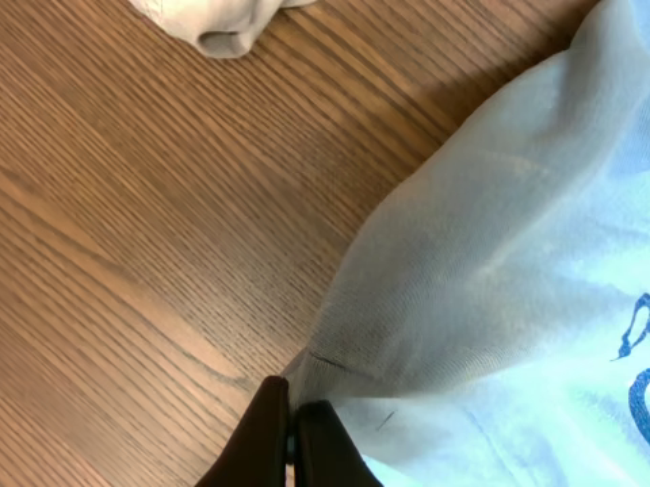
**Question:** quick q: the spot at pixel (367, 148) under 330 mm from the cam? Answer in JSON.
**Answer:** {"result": true}

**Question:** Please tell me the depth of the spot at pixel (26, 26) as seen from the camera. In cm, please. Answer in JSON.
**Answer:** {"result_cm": 20.7}

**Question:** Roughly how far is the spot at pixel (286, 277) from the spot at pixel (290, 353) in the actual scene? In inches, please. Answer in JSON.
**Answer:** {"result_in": 1.6}

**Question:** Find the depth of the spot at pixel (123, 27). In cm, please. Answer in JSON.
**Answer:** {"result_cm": 20.2}

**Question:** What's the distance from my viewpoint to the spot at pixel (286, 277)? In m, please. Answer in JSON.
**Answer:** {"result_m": 0.216}

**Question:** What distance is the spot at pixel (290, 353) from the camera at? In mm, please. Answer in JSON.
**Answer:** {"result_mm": 223}

